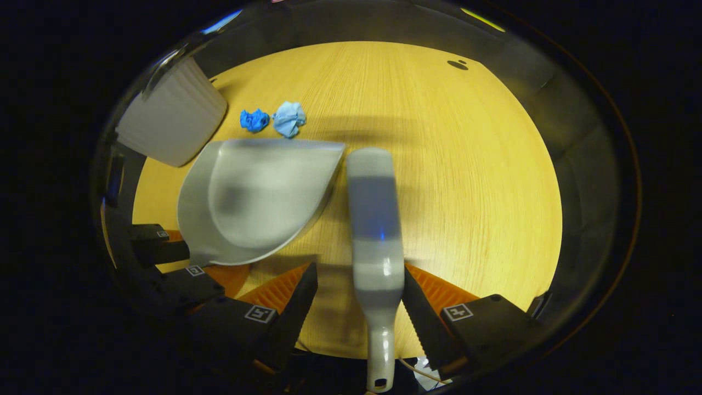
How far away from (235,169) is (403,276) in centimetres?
23.4

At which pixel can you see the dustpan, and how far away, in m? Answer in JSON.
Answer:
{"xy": [258, 192], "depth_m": 0.183}

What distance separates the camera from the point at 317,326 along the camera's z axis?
141 millimetres

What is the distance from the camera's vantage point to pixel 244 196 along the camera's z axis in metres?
0.183

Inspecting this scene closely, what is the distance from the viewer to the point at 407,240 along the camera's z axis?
6.17 inches

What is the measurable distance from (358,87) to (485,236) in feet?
0.906

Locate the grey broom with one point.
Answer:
[372, 219]

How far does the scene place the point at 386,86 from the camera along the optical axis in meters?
0.205

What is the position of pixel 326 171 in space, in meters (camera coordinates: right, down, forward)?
(-0.027, -0.035, 0.179)

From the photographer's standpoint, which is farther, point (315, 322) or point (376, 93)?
point (376, 93)

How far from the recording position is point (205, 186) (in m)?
0.184

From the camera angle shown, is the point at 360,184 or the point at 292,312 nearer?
the point at 292,312

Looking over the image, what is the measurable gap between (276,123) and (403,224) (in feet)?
0.635

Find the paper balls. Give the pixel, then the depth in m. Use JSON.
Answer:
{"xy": [255, 120], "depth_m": 0.186}

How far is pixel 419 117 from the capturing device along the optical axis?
18.8cm

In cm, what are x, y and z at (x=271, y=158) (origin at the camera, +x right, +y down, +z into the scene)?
(-9.7, -5.9, 19.1)

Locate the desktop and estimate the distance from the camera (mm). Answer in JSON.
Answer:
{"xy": [482, 164], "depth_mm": 167}

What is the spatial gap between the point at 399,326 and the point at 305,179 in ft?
0.671

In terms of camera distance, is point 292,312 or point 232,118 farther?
point 232,118

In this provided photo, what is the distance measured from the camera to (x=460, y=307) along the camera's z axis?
0.064m

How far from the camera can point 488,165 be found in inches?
6.53
